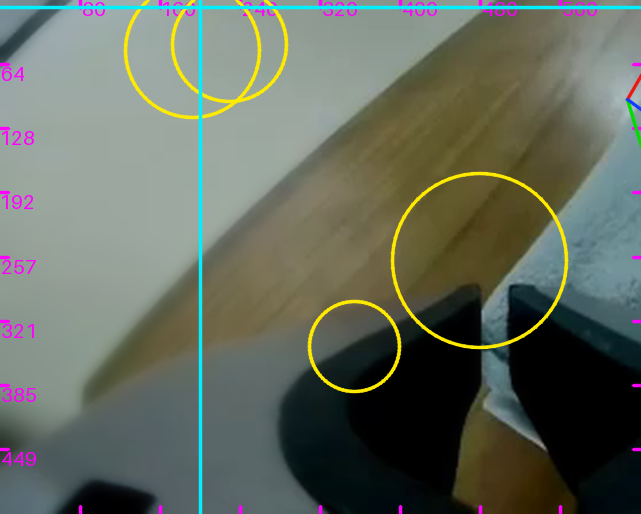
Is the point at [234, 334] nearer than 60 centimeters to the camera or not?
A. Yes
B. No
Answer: A
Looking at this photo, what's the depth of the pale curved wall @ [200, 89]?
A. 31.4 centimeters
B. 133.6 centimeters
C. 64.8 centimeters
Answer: A
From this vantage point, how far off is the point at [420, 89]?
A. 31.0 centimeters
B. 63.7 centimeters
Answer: A
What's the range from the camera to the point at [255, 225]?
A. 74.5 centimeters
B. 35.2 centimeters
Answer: B
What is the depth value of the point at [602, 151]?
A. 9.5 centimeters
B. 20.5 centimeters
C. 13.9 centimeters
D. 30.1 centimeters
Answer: C
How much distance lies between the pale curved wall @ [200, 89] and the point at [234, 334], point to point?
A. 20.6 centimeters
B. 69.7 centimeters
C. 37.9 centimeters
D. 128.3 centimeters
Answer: A
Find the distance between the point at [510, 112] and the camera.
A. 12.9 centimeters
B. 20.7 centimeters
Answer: B
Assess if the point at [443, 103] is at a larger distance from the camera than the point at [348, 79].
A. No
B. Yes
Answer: A
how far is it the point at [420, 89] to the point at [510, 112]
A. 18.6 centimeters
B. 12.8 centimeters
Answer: B
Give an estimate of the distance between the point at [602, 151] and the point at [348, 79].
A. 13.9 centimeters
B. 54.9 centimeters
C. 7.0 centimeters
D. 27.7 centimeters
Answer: D
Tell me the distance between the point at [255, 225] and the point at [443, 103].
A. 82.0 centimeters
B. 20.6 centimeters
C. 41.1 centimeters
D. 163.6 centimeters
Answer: B
